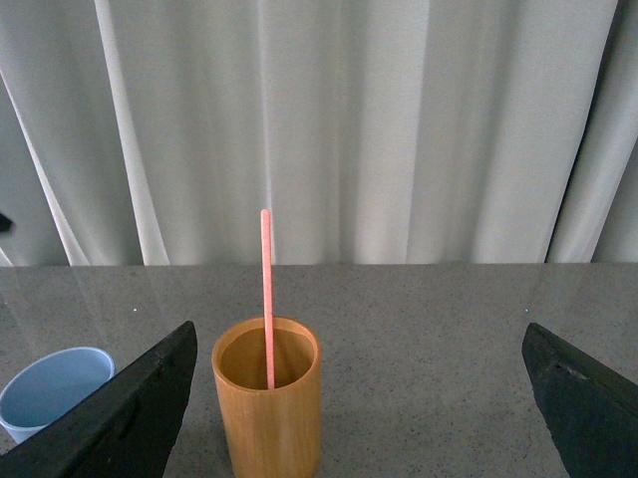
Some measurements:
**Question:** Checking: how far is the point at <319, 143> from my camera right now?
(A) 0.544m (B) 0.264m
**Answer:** A

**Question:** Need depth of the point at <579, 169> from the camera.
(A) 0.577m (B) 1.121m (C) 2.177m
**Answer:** A

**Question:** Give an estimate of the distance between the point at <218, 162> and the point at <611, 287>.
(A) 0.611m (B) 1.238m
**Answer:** A

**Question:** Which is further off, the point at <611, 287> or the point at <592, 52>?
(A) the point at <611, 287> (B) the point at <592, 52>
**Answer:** A

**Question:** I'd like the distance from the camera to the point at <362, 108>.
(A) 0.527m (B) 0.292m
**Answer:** A

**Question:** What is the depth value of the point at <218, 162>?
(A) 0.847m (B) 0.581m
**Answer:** B

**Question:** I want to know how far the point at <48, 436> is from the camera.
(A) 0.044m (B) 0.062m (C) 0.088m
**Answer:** B

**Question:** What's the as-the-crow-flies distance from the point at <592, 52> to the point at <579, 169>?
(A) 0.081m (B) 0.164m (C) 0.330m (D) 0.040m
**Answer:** B

